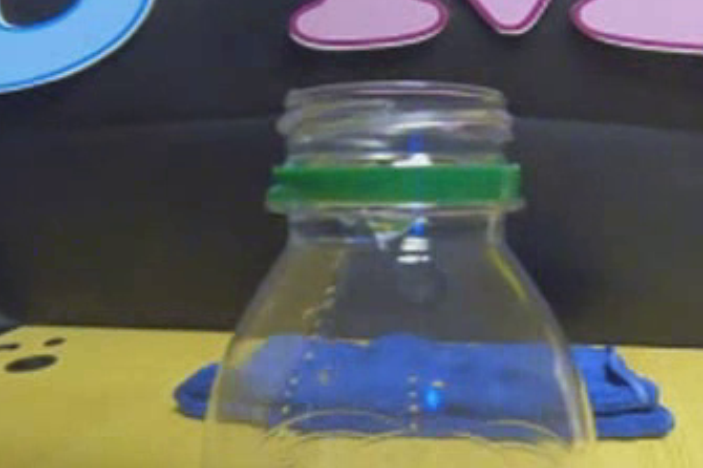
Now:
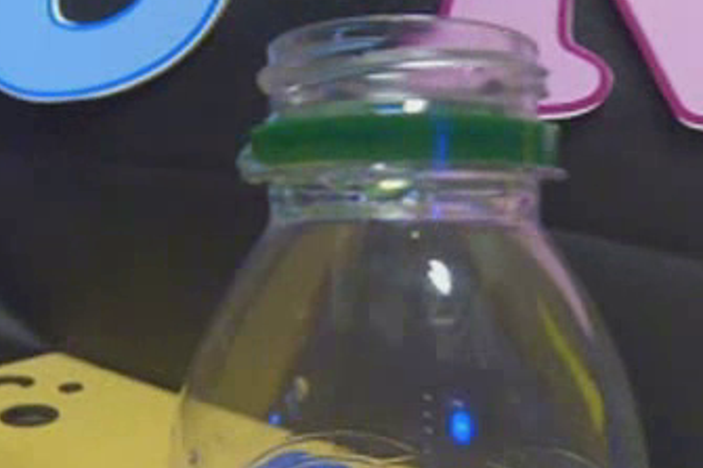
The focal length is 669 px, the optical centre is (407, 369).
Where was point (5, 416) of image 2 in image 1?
[9, 368]
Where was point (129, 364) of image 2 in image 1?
[101, 317]
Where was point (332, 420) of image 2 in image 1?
moved
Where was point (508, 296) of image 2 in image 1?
moved
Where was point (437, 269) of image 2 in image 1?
moved
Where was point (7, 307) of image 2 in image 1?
out of view
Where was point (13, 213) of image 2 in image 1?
out of view
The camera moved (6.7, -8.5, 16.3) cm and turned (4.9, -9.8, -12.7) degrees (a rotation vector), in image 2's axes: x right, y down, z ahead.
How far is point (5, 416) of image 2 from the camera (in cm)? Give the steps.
In image 1: (9, 368)
Lens distortion: too large to triangulate
Depth by eye ~ 53.5 cm
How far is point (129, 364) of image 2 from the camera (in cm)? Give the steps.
In image 1: (101, 317)
Lens distortion: too large to triangulate
Depth by eye ~ 60.8 cm
